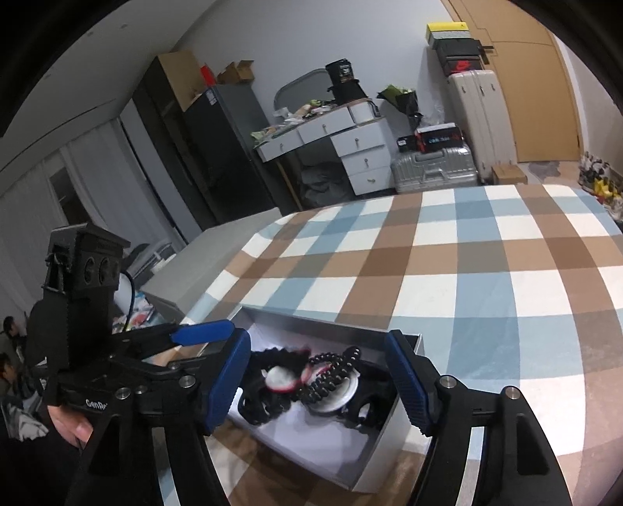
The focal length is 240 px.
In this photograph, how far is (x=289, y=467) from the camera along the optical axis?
0.14 m

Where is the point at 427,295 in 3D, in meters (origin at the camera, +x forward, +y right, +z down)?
(0.231, 0.114, 0.027)

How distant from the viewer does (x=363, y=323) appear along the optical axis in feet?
0.79

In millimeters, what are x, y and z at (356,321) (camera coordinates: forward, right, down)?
(247, 40, 55)

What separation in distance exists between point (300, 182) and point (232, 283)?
1697 mm

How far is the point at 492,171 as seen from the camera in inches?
39.94

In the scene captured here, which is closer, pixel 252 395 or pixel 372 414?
pixel 372 414

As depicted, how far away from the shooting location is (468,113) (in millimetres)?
925

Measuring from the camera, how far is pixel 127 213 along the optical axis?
7.886ft

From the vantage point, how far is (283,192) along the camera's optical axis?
2003 millimetres

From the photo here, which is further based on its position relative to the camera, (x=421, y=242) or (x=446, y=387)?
(x=421, y=242)

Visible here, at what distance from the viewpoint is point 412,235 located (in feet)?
1.09

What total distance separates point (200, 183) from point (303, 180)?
1186mm

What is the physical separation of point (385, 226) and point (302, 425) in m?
0.33

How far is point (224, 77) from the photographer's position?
1.57 metres

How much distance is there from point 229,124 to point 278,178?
652 mm

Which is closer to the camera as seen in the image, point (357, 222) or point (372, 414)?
point (372, 414)

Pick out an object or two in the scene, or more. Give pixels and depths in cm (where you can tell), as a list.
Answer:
- white desk (351, 144): 140.4 cm
- coil tie (331, 376)
- box (331, 321)
